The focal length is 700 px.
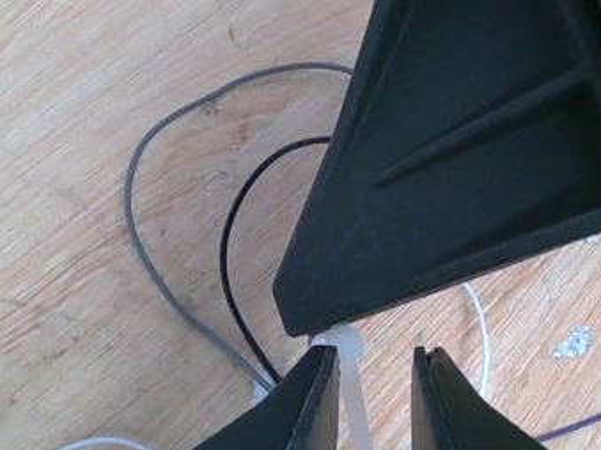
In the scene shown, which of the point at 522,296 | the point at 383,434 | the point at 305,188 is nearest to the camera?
the point at 383,434

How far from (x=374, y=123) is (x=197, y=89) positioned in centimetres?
20.1

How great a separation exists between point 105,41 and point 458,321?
212 millimetres

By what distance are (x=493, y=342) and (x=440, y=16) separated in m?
0.156

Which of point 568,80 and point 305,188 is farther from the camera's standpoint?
point 305,188

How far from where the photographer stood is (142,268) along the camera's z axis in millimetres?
282

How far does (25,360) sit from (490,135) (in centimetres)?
20.9

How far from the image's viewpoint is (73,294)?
0.915ft

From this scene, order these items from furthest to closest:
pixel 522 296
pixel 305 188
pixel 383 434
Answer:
pixel 305 188
pixel 522 296
pixel 383 434

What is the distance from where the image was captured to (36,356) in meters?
0.267

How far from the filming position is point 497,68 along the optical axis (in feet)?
0.407

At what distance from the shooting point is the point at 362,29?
0.336m

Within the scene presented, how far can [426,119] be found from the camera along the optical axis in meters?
0.132

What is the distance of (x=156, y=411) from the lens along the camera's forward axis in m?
0.252

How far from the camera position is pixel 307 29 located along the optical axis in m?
0.338

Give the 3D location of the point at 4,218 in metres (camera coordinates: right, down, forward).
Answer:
(-0.121, -0.002, 0.299)

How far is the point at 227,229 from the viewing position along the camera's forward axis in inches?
11.32

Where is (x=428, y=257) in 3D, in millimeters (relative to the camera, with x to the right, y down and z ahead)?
(25, 6, 133)

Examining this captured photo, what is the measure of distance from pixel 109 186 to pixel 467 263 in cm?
21.0

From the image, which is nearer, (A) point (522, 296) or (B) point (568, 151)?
(B) point (568, 151)

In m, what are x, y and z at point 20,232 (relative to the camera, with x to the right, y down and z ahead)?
(-0.113, 0.004, 0.295)

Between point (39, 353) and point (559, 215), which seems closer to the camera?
point (559, 215)

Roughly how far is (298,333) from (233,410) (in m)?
0.110
